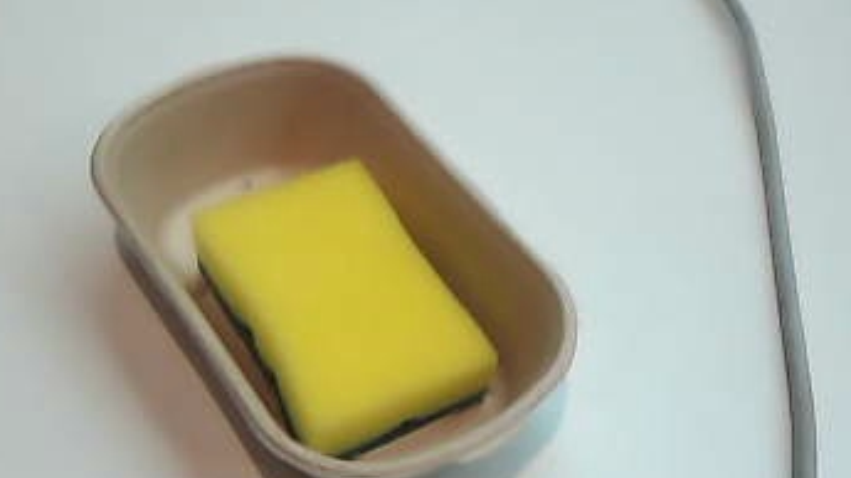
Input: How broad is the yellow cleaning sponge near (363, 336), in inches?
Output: 2.6
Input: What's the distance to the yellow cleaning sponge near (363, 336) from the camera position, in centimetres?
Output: 37.1
